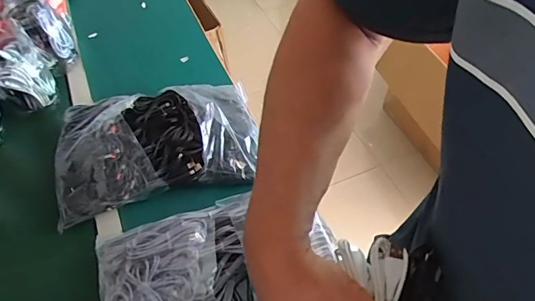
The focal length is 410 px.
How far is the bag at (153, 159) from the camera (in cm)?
75.0
